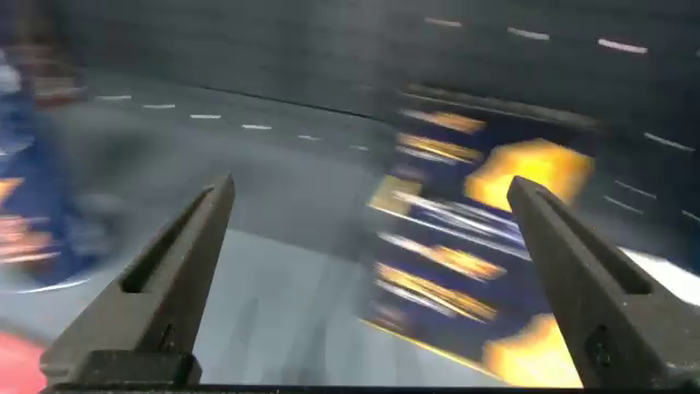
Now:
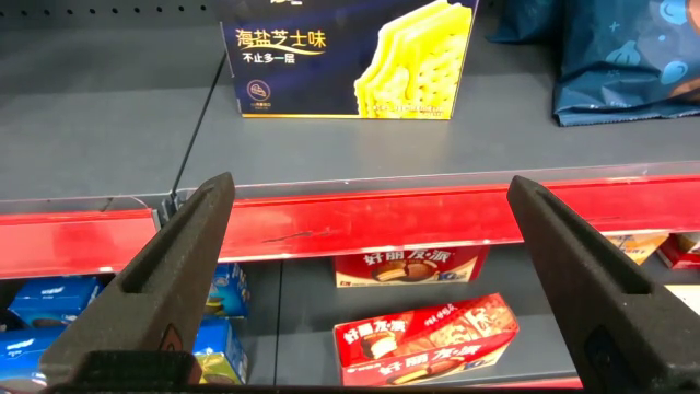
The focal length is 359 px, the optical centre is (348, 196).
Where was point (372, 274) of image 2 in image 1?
out of view
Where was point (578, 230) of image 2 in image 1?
on the gripper
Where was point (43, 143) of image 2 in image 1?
hidden
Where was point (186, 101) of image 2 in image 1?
[309, 271]
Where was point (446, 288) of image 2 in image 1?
out of view
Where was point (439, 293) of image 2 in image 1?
out of view
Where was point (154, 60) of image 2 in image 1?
[290, 200]
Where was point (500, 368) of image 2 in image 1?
out of view
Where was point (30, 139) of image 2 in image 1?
hidden
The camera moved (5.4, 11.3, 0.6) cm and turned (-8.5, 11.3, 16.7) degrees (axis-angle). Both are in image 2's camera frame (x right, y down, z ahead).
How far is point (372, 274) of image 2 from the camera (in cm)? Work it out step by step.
Same point in image 1: out of view, so can't triangulate
Depth ≈ 61.1 cm
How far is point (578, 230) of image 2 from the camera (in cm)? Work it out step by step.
Same point in image 1: it moves with the camera, so can't triangulate
Depth ≈ 9.4 cm
